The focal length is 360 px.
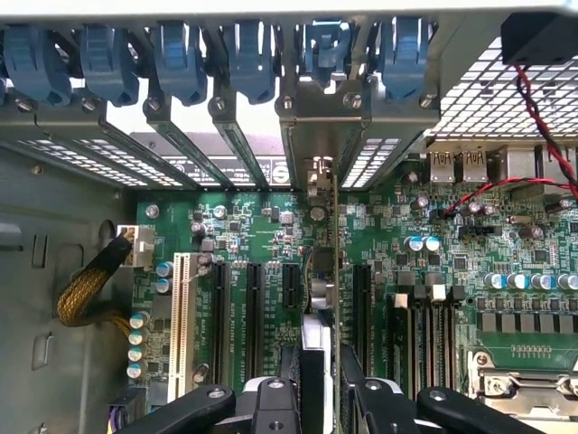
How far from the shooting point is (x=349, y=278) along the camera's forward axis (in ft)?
0.679

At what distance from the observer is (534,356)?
197mm

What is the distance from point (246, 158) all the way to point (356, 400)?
3.91 inches

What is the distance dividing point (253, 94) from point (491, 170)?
15.7 centimetres

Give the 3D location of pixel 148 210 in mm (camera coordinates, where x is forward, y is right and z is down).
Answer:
(216, -85, -7)

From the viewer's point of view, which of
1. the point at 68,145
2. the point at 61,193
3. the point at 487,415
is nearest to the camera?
the point at 487,415

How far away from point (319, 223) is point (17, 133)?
0.484 feet

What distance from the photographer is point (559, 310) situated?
0.199 metres

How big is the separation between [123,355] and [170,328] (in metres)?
0.036

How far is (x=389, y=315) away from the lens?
203 mm

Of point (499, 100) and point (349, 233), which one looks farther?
point (349, 233)

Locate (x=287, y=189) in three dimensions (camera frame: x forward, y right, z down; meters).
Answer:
(0.213, 0.000, -0.019)

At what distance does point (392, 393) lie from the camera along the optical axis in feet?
0.330

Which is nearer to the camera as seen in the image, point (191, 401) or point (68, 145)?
point (191, 401)

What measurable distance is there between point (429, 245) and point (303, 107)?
0.130 metres

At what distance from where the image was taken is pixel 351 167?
0.154m

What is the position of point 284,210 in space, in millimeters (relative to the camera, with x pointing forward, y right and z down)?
(213, -2, -7)

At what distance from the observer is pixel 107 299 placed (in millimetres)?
194

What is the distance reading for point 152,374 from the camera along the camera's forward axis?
0.204 meters

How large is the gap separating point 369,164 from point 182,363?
14.5cm

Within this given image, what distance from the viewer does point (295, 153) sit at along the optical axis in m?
0.141

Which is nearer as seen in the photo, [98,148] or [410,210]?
[98,148]

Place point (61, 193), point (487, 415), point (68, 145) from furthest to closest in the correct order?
1. point (61, 193)
2. point (68, 145)
3. point (487, 415)
